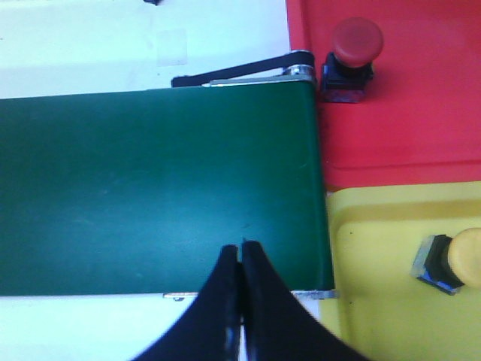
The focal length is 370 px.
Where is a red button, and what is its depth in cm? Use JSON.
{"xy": [357, 41], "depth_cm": 27.7}
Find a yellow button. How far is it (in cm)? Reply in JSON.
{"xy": [460, 259], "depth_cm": 23.1}
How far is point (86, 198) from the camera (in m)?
0.264
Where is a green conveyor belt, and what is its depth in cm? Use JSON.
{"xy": [158, 189], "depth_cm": 26.2}
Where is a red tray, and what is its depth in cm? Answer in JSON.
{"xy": [421, 113], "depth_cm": 33.6}
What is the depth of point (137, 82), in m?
0.367
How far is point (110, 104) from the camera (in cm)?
28.3
